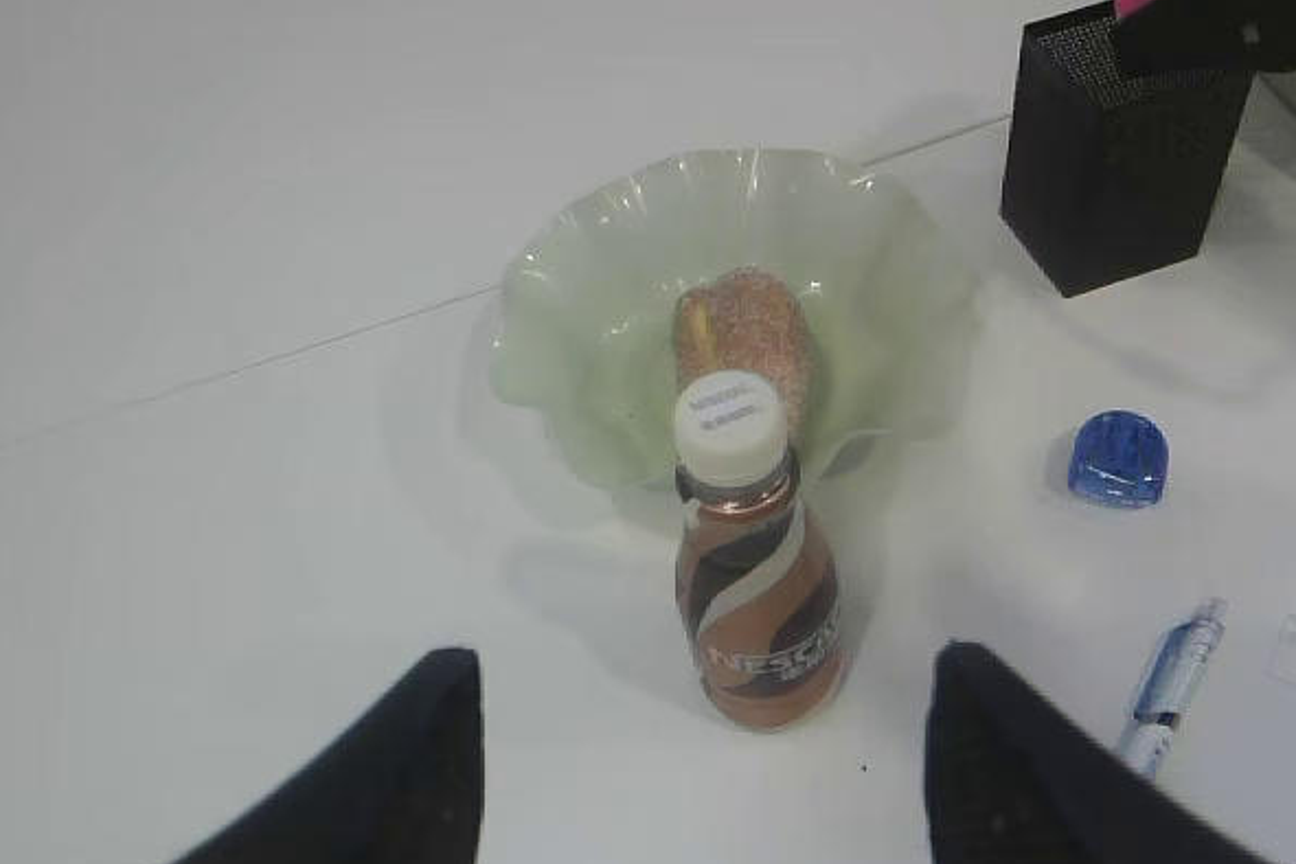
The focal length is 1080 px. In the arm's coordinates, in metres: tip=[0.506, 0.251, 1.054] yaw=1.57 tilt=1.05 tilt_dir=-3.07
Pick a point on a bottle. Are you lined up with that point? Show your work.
Bottle: at (757, 573)
Where the gripper would land if it went straight down: below the picture
Offset right in the picture ≈ 0.000 m
Offset up in the picture ≈ 0.126 m
Picture right, in the arm's axes = (cos(yaw), sin(yaw)) = (cos(1.57), sin(1.57)) = (0.001, 1.000)
Picture up, in the arm's axes = (-sin(yaw), cos(yaw)) = (-1.000, 0.001)
Move = offset right * picture right + offset up * picture up = 0.000 * (0.001, 1.000) + 0.126 * (-1.000, 0.001) = (-0.126, 0.000) m
Target = tip + move = (0.506, 0.251) + (-0.126, 0.000) = (0.380, 0.251) m
Length of the move = sqrt((-0.126)^2 + 0.000^2) = 0.126 m
Lined up (within 0.02 m)? 0.126 >= 0.02, so no
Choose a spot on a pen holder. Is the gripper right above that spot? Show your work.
Pen holder: at (1112, 172)
Where the gripper would land if it went straight down: below the picture
Offset right in the picture ≈ 0.158 m
Offset up in the picture ≈ 0.335 m
Picture right, in the arm's axes = (cos(yaw), sin(yaw)) = (cos(1.57), sin(1.57)) = (0.001, 1.000)
Picture up, in the arm's axes = (-sin(yaw), cos(yaw)) = (-1.000, 0.001)
Move = offset right * picture right + offset up * picture up = 0.158 * (0.001, 1.000) + 0.335 * (-1.000, 0.001) = (-0.335, 0.158) m
Target = tip + move = (0.506, 0.251) + (-0.335, 0.158) = (0.171, 0.409) m
Length of the move = sqrt((-0.335)^2 + 0.158^2) = 0.370 m
Lined up (within 0.02 m)? 0.370 >= 0.02, so no
